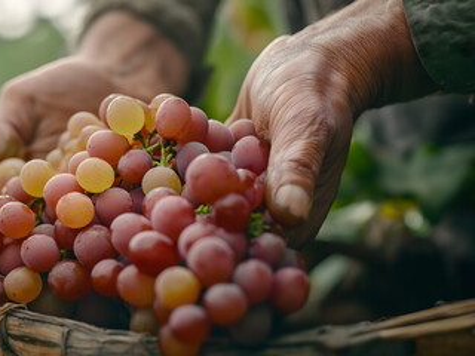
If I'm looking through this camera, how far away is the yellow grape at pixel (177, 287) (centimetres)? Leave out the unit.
43.1
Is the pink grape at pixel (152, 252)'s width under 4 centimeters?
yes
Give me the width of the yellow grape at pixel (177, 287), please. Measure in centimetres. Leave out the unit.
1.8
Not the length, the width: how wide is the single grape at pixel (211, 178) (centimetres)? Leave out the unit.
2.2
